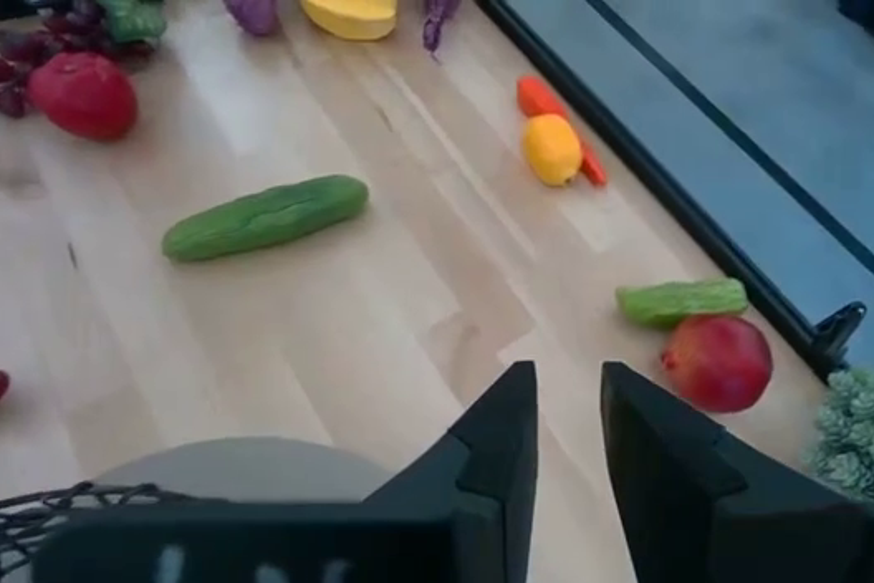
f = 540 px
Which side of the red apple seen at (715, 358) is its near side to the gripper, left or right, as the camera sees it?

left

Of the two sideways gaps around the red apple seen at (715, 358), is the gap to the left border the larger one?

yes

